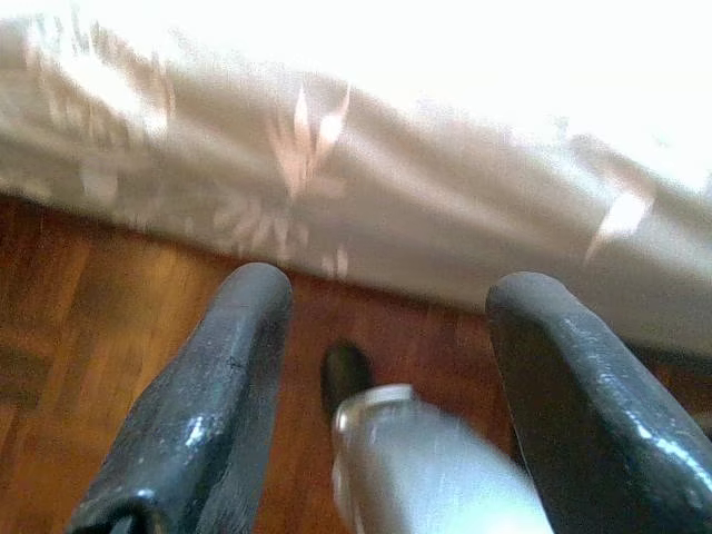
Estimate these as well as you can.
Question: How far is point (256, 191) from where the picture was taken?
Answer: 29.6 centimeters.

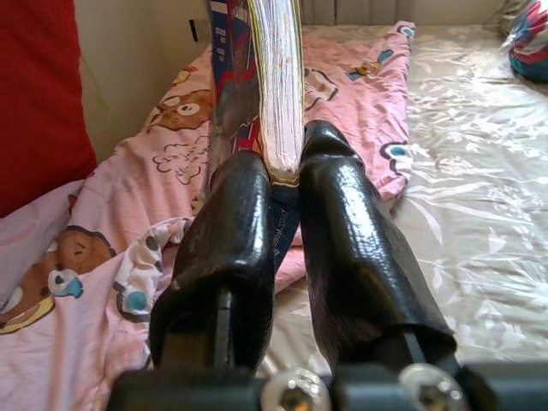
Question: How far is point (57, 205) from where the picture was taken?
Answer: 60.4 centimeters.

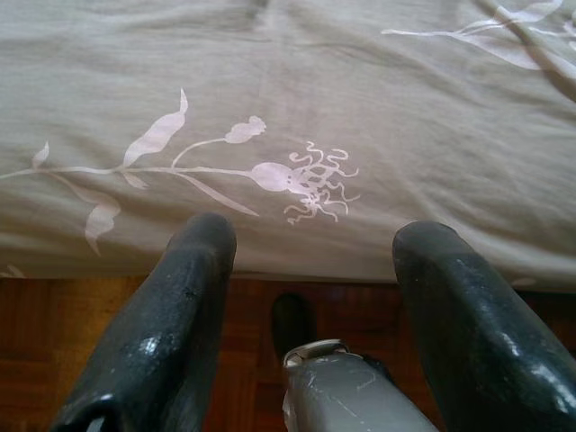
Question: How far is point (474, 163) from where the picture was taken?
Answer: 24.2 centimeters.

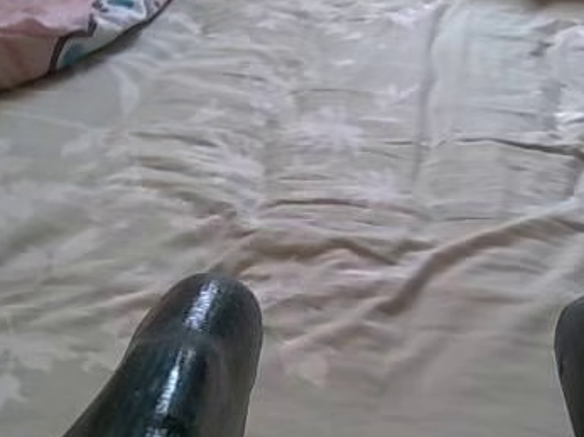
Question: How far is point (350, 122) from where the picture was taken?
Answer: 65.6 centimeters.

